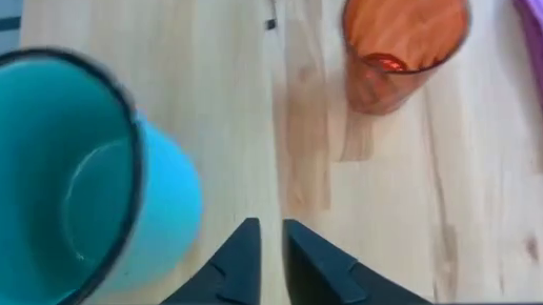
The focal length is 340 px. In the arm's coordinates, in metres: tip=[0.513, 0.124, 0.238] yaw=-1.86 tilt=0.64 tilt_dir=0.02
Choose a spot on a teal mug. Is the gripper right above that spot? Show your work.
Teal mug: pixel (18, 186)
Spot straight below the gripper: (312, 252)
Error right in the picture: about -0.144 m
Error up in the picture: about 0.030 m
Picture right, in the arm's axes = (cos(yaw), sin(yaw)) = (cos(-1.86), sin(-1.86)) = (-0.285, -0.958)
Picture up, in the arm's axes = (-sin(yaw), cos(yaw)) = (0.958, -0.285)
Move = error right * picture right + error up * picture up = -0.144 * (-0.285, -0.958) + 0.030 * (0.958, -0.285) = (0.070, 0.129) m
Goal = tip + move = (0.513, 0.124) + (0.070, 0.129) = (0.583, 0.253) m
Length of the move = sqrt(0.070^2 + 0.129^2) = 0.147 m
Lined up (within 0.02 m)? 0.147 >= 0.02, so no
